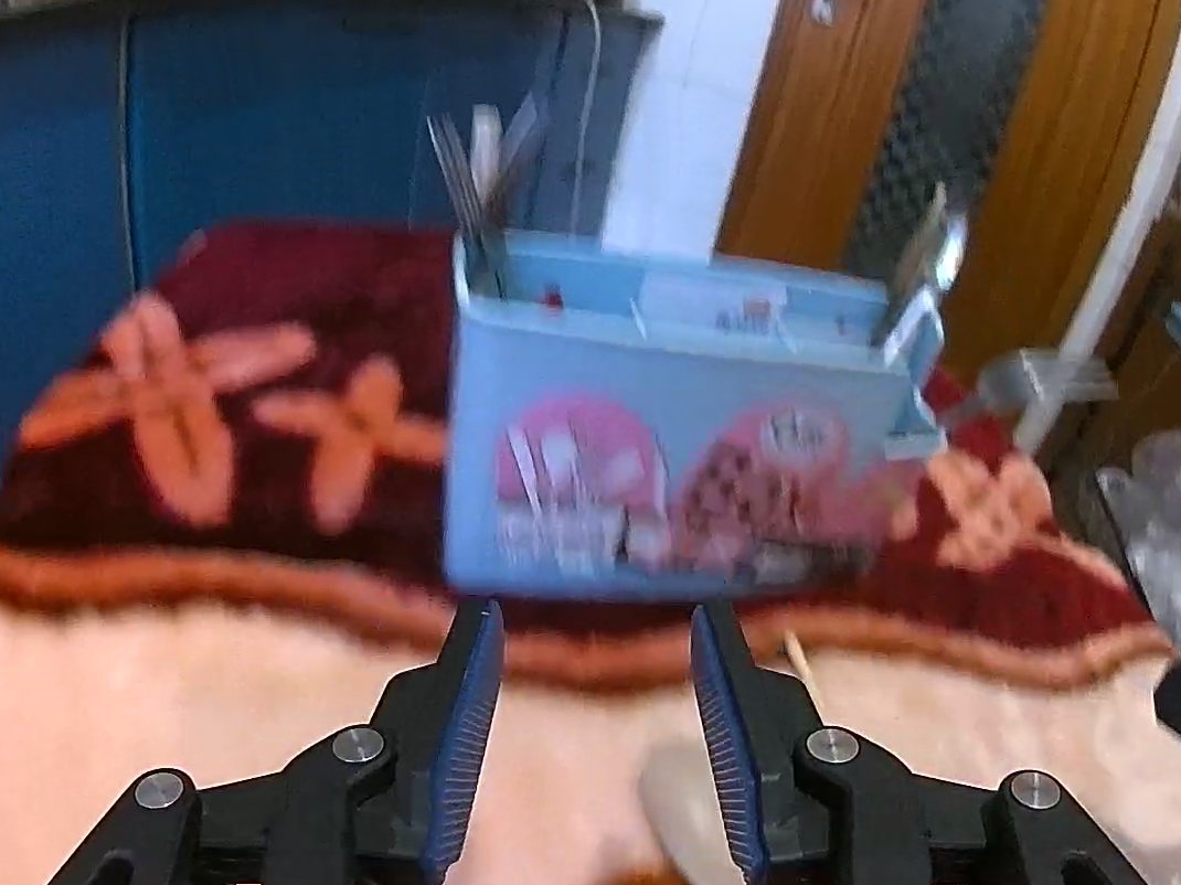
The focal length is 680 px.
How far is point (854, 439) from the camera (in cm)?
22.6
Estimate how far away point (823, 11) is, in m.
1.145
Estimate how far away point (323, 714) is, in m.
0.180
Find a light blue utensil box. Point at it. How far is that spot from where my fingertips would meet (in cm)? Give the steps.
Where the fingertips would meet: pixel (602, 616), depth: about 13.1 cm
Light blue utensil box: pixel (658, 427), depth: about 20.6 cm
Forward = object depth - fingertip depth = 20.6 - 13.1 = 7.5 cm
Right of the fingertips: about 1.7 cm
Down from the fingertips: about -3.8 cm
Straight-line distance = sqrt(forward^2 + right^2 + down^2) = sqrt(7.5^2 + 1.7^2 + (-3.8)^2) = 8.6 cm
